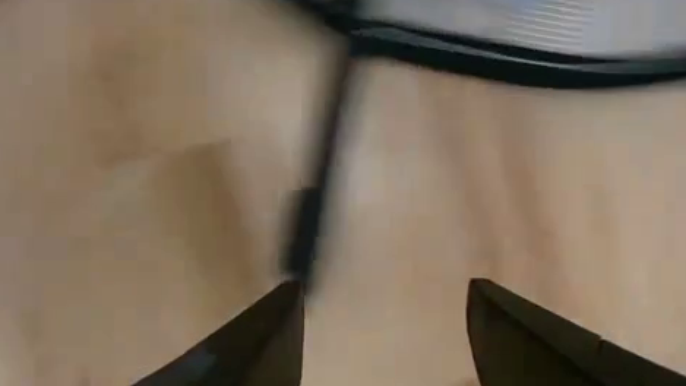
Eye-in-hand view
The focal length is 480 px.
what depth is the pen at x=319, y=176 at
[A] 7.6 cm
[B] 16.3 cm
B
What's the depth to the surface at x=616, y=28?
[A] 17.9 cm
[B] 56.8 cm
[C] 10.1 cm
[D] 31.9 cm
A
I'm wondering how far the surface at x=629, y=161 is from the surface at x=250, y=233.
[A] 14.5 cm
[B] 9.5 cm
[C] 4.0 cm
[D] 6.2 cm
A
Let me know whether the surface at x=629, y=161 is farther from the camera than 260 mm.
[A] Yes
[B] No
B
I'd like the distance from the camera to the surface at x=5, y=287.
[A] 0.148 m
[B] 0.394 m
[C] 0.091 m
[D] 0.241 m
A
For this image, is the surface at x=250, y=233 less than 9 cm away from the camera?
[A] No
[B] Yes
A
